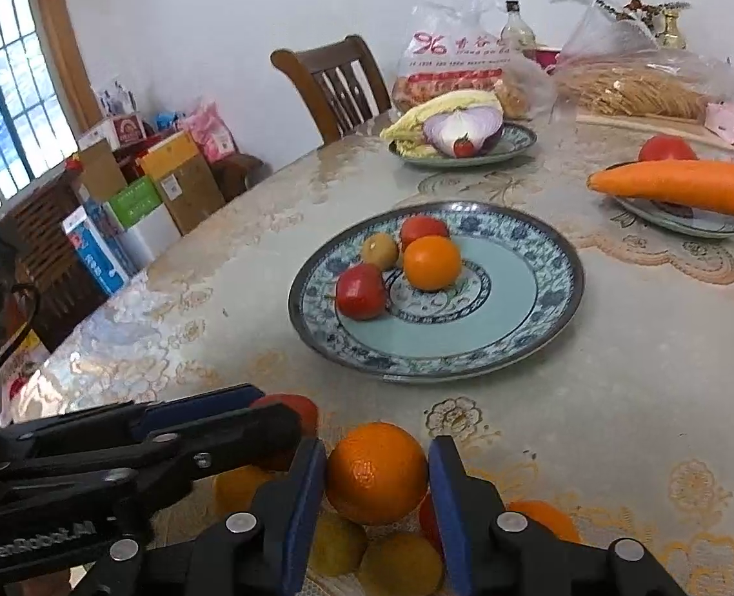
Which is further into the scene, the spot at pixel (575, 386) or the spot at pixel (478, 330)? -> spot at pixel (478, 330)
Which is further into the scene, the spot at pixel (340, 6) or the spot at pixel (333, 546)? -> spot at pixel (340, 6)
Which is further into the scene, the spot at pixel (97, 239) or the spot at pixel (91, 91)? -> spot at pixel (91, 91)
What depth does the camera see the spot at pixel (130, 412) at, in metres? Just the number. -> 0.140
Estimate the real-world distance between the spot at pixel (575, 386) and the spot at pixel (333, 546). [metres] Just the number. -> 0.129
